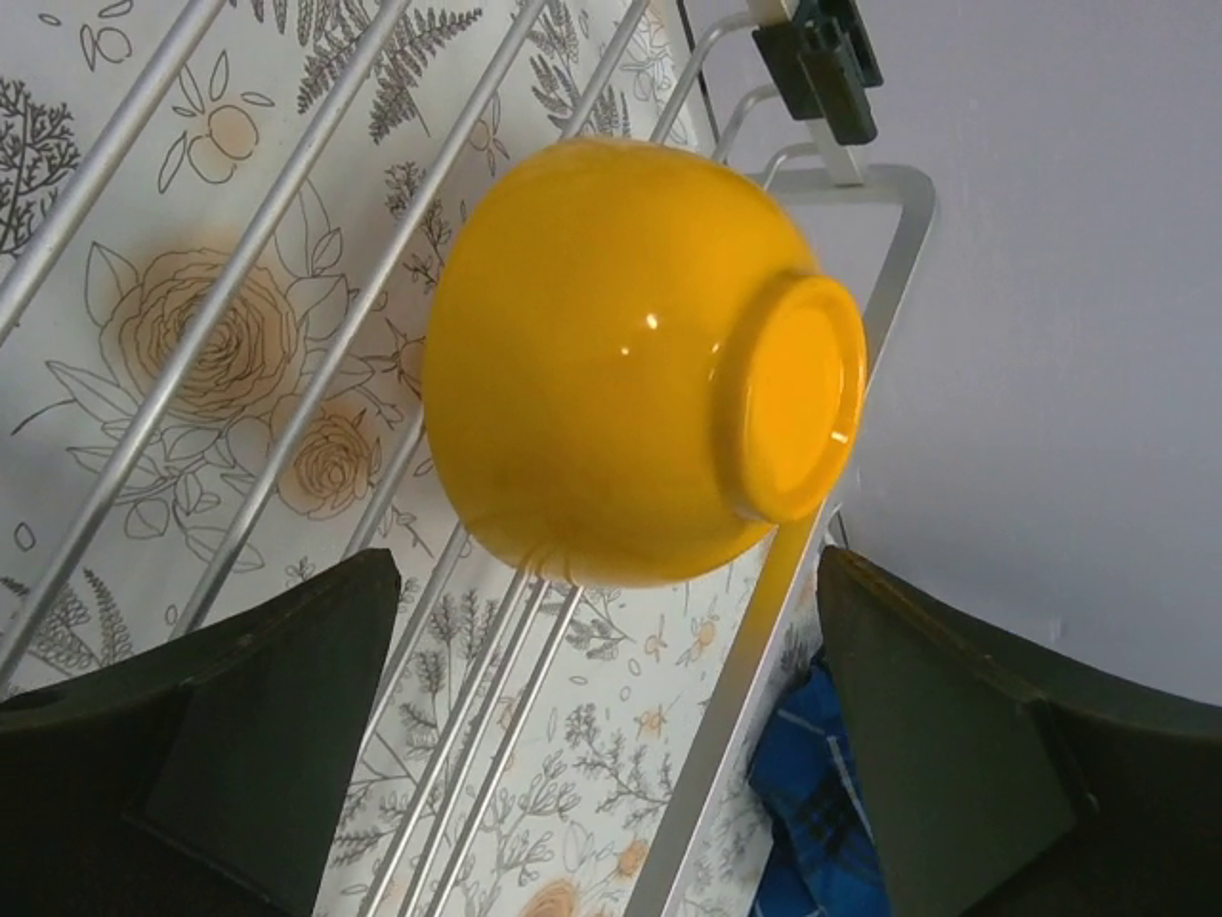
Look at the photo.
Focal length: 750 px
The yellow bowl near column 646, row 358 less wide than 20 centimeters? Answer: Yes
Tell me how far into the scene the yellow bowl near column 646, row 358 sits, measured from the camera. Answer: 136 millimeters from the camera.
